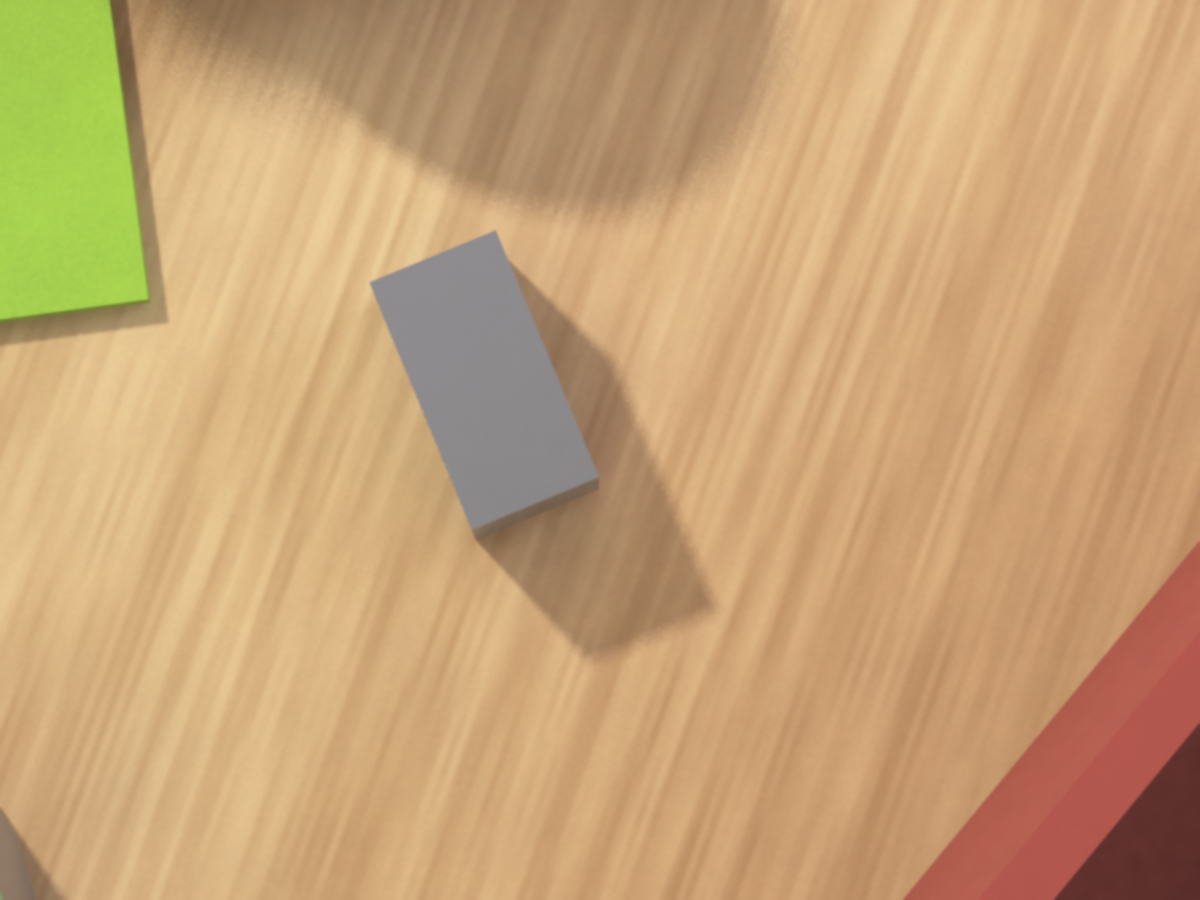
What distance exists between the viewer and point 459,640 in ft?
2.275

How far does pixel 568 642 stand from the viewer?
2.276 feet

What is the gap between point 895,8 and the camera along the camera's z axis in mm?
703

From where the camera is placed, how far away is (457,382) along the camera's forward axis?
67.3 centimetres

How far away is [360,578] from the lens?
69.4 centimetres

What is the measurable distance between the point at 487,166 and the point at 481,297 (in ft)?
0.110

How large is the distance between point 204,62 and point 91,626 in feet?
0.299

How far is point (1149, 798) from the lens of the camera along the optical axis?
0.689 m

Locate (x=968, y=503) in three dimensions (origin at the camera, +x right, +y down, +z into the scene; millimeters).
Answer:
(58, 8, 696)

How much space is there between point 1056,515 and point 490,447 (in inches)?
3.62

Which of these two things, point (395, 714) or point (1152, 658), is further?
point (395, 714)

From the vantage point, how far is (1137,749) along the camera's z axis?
573 mm

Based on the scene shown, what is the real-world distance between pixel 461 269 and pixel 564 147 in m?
0.036

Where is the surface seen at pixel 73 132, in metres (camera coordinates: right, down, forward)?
(-0.083, -0.050, 0.696)

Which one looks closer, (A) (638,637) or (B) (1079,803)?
(B) (1079,803)

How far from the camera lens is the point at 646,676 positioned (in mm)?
693

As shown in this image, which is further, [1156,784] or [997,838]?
[1156,784]
